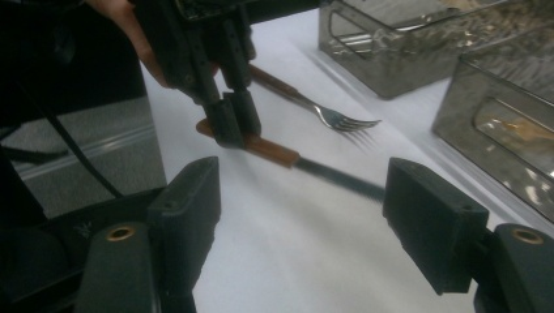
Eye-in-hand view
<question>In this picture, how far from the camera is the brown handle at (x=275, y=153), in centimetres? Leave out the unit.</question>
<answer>21.0</answer>
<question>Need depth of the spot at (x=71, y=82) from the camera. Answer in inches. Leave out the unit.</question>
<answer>47.6</answer>
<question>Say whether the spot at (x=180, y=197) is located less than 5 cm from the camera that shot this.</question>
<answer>no</answer>
